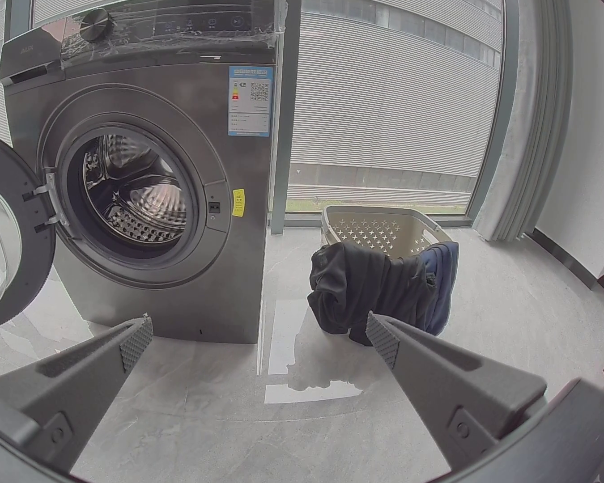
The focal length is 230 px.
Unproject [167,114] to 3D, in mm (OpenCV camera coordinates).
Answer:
(-209, -199, 290)

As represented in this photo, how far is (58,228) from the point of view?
36.6 cm

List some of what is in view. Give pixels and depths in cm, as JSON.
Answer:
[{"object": "steel drum", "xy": [134, 195], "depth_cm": 62.5}]

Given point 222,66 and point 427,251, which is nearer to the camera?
point 222,66

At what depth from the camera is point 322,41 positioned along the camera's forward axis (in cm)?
84.4

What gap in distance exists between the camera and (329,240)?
0.641m

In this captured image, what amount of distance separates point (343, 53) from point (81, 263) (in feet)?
4.331

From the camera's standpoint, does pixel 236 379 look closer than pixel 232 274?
No

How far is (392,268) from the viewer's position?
0.584m

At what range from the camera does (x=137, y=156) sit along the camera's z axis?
0.567 meters

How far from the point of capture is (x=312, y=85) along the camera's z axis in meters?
0.961

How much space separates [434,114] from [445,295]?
1.080 metres

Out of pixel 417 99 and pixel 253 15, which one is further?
pixel 417 99

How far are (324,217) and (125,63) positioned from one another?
599 millimetres

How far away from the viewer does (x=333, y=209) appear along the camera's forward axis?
75.3cm

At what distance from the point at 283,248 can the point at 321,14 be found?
113.2 centimetres

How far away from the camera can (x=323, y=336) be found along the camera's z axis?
0.754 meters

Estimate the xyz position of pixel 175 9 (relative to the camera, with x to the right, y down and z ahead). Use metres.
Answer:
(-0.167, -0.330, 0.195)
